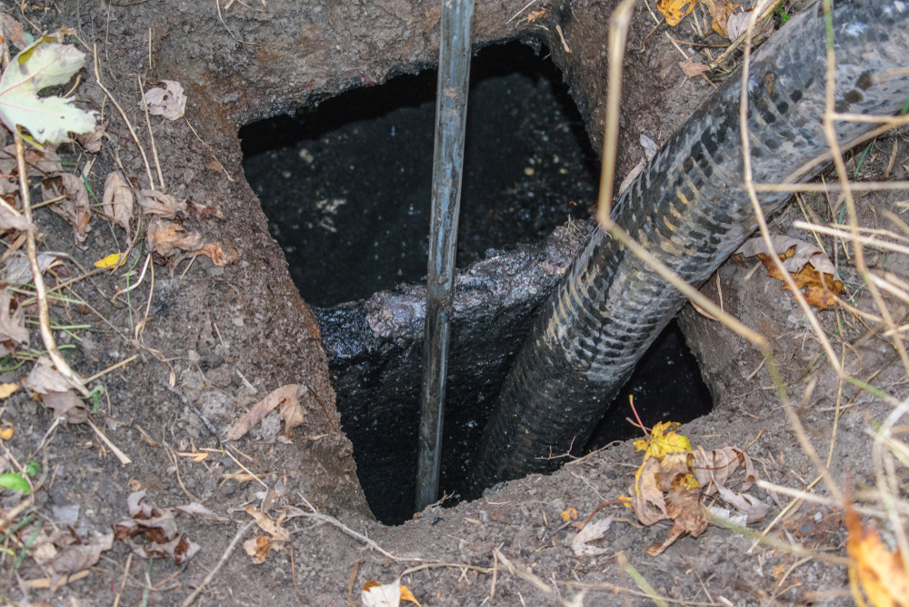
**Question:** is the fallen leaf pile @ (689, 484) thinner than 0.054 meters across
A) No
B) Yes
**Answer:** A

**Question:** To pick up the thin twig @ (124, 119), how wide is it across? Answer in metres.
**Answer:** 0.003 meters.

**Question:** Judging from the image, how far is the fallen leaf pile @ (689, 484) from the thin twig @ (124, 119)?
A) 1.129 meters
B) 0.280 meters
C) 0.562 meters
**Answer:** C

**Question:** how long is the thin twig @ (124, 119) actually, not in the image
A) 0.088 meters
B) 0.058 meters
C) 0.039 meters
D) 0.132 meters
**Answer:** D

